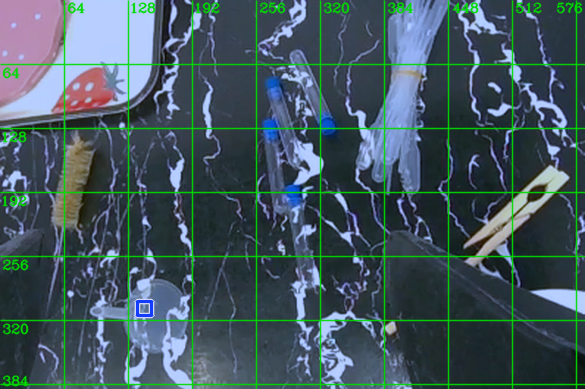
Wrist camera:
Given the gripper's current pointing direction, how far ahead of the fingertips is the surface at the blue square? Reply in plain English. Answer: 158 millimetres more.
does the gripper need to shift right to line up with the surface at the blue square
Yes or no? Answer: no
